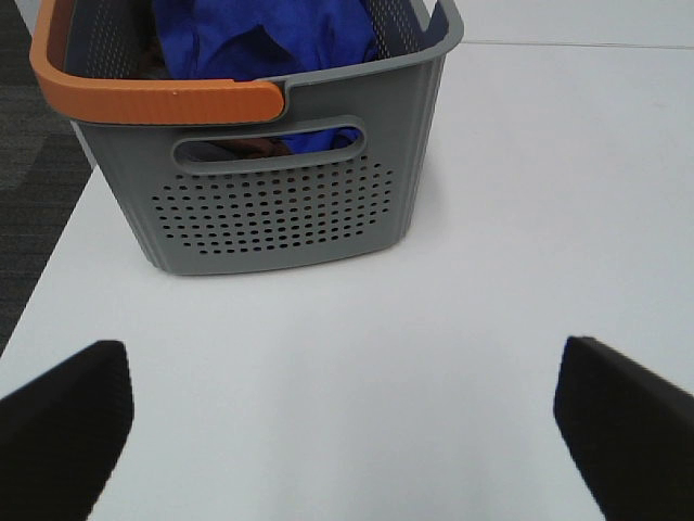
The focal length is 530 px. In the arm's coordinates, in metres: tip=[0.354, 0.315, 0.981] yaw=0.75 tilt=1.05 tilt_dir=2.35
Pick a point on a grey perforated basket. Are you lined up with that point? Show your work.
Grey perforated basket: pixel (282, 206)
Spot straight below the gripper: below the picture
Gap right in the picture ≈ -0.047 m
Gap up in the picture ≈ 0.206 m
Picture right, in the arm's axes = (cos(yaw), sin(yaw)) = (cos(0.75), sin(0.75)) = (0.732, 0.682)
Picture up, in the arm's axes = (-sin(yaw), cos(yaw)) = (-0.682, 0.732)
Move = gap right · picture right + gap up · picture up = -0.047 · (0.732, 0.682) + 0.206 · (-0.682, 0.732) = (-0.175, 0.119) m
Target = tip + move = (0.354, 0.315) + (-0.175, 0.119) = (0.179, 0.434) m
Distance to move = √((-0.175)² + 0.119²) = 0.212 m
Lined up (within 0.02 m)? 0.212 ≥ 0.02, so no
